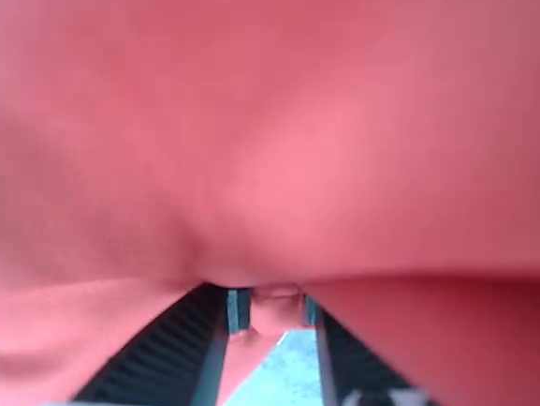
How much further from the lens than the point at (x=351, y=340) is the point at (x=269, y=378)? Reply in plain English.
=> by 8.3 cm
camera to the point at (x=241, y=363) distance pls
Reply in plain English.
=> Estimated at 14.7 cm.
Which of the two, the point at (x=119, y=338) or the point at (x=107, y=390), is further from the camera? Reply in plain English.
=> Probably the point at (x=119, y=338).
